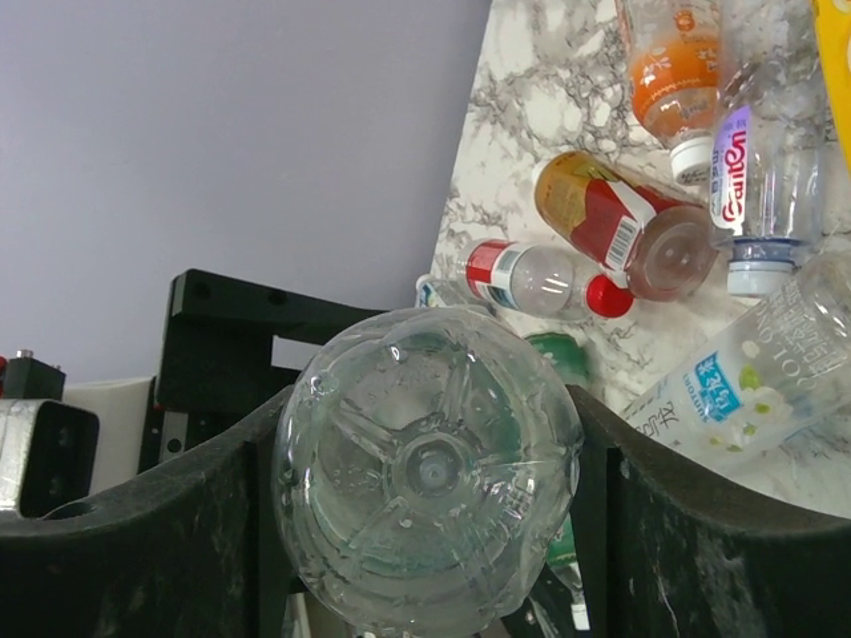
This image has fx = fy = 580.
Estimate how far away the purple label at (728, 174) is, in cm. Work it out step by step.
Real span ≈ 6.1 cm
Edges: (726, 227), (731, 114)
Apparent span = √((731 − 726)² + (227 − 114)²) = 113 px
Distance from the camera = focal length × real span ÷ apparent span = 580 × 6.1 ÷ 113 = 31.3 cm
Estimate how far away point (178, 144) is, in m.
0.68
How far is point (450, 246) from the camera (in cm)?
77.0
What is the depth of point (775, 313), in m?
0.27
